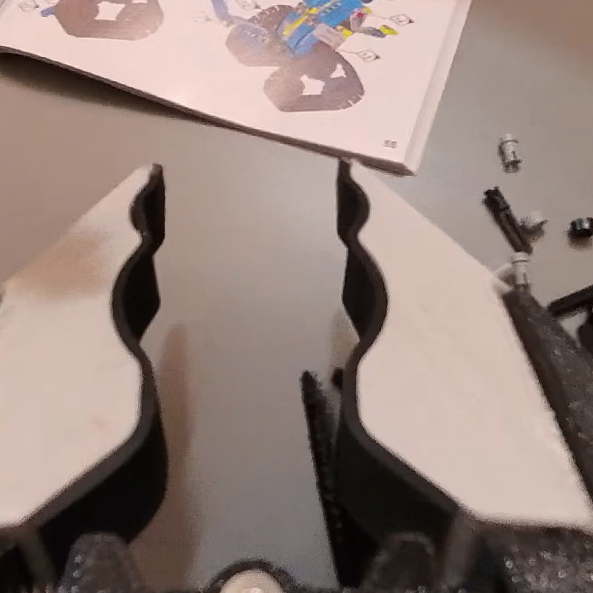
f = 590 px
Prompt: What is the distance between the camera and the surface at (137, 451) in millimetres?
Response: About 71 millimeters.

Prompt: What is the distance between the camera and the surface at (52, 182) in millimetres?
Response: About 207 millimeters.

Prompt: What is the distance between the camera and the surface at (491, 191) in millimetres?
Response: About 194 millimeters.

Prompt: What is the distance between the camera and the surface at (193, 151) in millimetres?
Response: About 209 millimeters.

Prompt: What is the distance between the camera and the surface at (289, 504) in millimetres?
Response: About 173 millimeters.

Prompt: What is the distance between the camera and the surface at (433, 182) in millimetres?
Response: About 201 millimeters.

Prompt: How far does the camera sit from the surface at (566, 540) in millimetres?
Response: 66 millimeters.

